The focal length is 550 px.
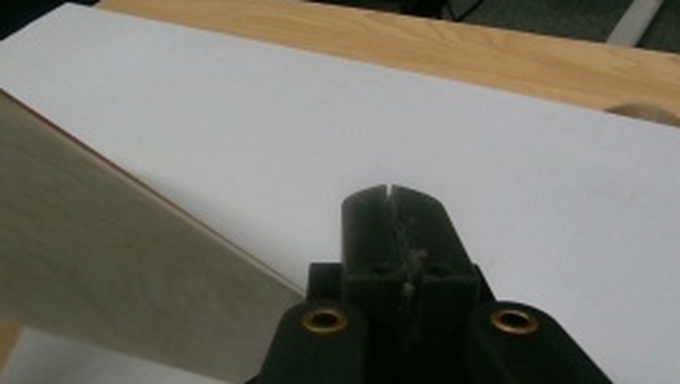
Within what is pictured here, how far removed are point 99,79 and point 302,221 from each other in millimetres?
249

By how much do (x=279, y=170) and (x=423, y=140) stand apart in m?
0.085

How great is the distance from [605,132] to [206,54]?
29.5 centimetres

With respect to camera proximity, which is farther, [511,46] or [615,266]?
[511,46]

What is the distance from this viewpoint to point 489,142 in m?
0.308

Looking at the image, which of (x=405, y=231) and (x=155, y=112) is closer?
(x=405, y=231)

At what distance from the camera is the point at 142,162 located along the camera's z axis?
0.348m

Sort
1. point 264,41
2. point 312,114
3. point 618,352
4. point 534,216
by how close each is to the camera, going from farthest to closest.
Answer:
point 264,41 > point 312,114 > point 534,216 > point 618,352

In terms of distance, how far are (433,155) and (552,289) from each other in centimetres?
10.4

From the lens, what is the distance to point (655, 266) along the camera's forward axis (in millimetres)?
234

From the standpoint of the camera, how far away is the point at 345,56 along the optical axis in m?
0.434

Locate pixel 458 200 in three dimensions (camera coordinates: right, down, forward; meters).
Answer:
(0.061, 0.005, 0.281)

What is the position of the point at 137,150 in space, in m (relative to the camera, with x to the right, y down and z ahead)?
(-0.132, -0.027, 0.359)

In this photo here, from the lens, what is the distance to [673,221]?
0.819ft

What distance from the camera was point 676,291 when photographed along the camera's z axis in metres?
0.224

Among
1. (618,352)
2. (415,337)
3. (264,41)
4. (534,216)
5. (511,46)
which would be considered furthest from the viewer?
(264,41)

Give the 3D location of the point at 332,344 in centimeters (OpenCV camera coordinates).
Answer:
(-0.1, 1.9, 6.8)

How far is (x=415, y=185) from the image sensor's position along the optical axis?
294 mm

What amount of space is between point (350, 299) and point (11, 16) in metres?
1.186

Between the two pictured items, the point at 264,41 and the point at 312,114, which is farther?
the point at 264,41

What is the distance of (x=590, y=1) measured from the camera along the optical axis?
157.8 centimetres

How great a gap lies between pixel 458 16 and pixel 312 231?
1.503 m

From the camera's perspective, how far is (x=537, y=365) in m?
0.063
